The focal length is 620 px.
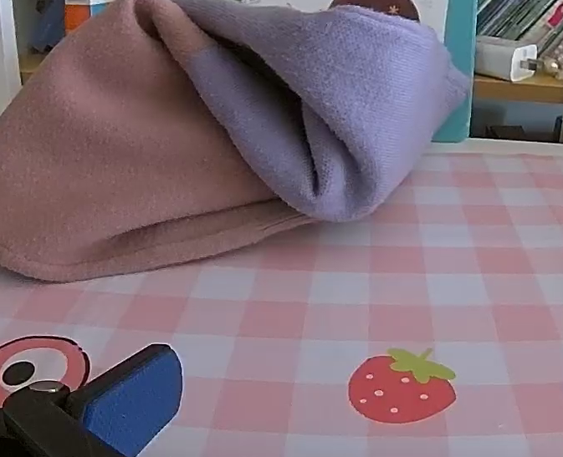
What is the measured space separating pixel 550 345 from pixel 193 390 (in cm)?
14.1

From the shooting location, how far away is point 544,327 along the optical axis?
24.4 centimetres

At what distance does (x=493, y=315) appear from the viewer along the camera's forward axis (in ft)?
0.834

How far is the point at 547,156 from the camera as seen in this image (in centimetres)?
41.6

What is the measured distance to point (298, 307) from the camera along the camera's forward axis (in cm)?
27.0

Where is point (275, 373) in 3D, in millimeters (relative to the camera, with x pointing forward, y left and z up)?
(231, 3, -54)

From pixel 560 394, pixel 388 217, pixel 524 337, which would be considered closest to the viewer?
pixel 560 394

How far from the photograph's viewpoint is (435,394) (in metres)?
0.215

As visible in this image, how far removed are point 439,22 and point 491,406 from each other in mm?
323

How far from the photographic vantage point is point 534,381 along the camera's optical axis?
0.215 metres

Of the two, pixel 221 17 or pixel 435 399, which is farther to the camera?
pixel 221 17

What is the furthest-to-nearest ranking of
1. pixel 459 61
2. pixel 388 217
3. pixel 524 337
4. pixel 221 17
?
pixel 459 61
pixel 388 217
pixel 221 17
pixel 524 337

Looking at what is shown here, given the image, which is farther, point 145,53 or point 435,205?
point 435,205

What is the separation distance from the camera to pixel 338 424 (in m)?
0.205

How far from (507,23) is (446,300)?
1.080 ft

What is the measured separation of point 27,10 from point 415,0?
14.48 inches

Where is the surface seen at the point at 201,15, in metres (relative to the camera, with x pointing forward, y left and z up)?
(0.284, 0.040, 0.100)

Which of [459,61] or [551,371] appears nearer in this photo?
[551,371]

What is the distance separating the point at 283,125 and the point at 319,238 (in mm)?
68

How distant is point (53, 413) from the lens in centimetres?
8.4

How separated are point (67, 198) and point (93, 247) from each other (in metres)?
0.027

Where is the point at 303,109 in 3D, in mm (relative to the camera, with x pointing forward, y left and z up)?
(281, -9, 54)

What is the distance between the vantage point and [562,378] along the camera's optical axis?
0.215 meters
